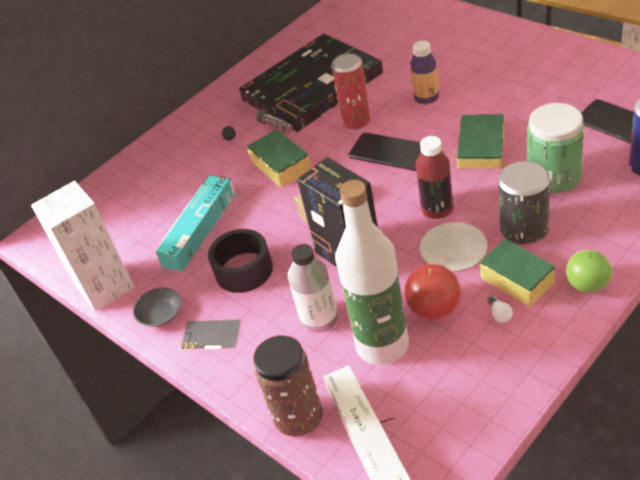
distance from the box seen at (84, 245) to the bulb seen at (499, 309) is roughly 0.61 meters
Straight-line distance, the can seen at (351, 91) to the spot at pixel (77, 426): 1.07 meters.
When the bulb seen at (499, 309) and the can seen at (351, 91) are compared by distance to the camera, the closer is the bulb.
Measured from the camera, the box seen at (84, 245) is 1.31 meters away.
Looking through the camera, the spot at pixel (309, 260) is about 1.20 meters away.
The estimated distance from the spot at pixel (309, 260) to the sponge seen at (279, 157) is 0.37 meters.
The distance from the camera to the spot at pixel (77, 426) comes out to 2.06 meters.
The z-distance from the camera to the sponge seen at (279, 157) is 1.53 meters.
